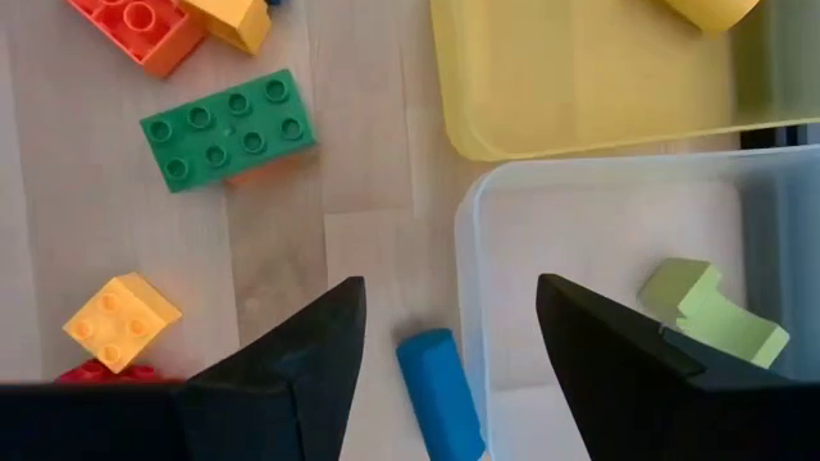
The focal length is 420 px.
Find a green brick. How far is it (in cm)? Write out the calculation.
Position in the image: (229, 128)
Edges: (155, 159), (305, 105)
Apparent size = √((305 − 155)² + (159 − 105)²) = 159 px
Actual size ≈ 6.4 cm
Depth = focal length × actual size / apparent size = 420 × 6.4 / 159 = 16.9 cm
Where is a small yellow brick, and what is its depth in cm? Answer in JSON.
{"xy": [122, 318], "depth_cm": 18.9}
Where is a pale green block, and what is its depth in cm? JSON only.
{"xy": [711, 307], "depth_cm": 21.8}
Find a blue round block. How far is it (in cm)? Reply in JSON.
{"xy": [436, 392], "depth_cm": 19.7}
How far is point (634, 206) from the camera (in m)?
0.233
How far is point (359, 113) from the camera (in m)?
0.217
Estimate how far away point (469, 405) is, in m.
0.202
